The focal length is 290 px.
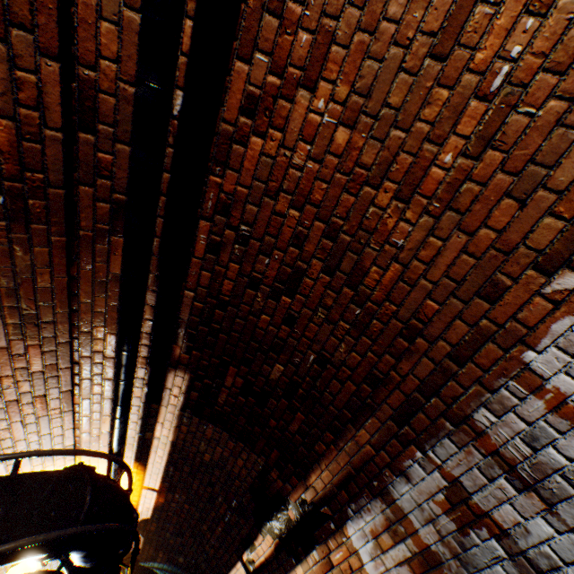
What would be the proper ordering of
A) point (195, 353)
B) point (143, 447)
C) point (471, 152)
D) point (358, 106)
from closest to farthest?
point (471, 152) < point (358, 106) < point (195, 353) < point (143, 447)

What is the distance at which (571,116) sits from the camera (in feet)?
3.90

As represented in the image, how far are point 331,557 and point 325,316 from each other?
2208mm

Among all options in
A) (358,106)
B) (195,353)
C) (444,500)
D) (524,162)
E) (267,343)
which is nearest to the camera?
(524,162)

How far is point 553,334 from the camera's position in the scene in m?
1.31

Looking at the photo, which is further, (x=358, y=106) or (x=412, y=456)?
(x=412, y=456)

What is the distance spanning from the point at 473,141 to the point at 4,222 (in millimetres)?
2550

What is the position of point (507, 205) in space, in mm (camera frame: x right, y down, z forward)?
(1054, -389, 1374)

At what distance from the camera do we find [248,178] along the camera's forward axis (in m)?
1.85

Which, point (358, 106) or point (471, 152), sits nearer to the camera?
point (471, 152)

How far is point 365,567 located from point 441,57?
3.38 m

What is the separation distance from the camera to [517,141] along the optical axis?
4.28ft

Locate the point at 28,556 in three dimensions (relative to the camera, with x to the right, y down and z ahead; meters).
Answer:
(-1.55, 1.62, 1.72)

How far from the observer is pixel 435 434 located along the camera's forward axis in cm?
175

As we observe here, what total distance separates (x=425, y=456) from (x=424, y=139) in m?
1.87

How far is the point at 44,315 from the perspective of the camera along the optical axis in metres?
2.07

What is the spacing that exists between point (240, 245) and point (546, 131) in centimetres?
172

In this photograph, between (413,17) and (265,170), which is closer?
(413,17)

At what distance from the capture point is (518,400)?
143 centimetres

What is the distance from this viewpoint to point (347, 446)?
227 cm

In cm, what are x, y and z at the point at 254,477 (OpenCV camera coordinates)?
(-36, 210, 317)

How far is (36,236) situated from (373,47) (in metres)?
2.17

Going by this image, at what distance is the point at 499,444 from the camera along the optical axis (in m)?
1.50
